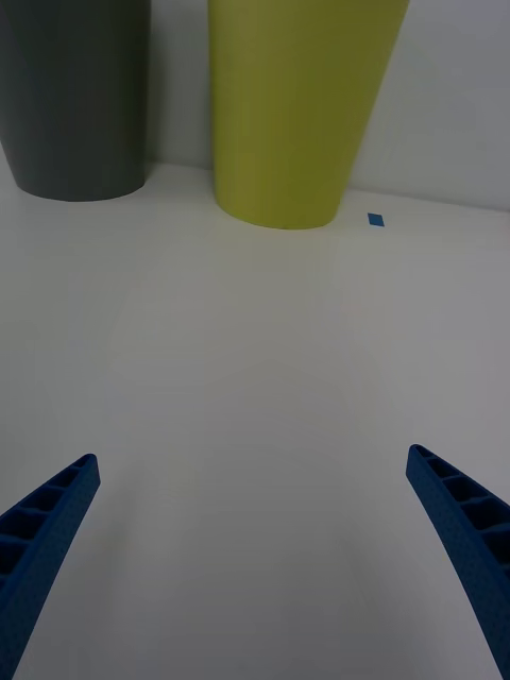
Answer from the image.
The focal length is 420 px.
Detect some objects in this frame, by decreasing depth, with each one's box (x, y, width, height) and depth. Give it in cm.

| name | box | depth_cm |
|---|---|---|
| small blue square | [368, 212, 17, 15] | 53.0 |
| dark gray cup | [0, 0, 150, 201] | 39.6 |
| yellow-green cup | [209, 0, 199, 228] | 37.2 |

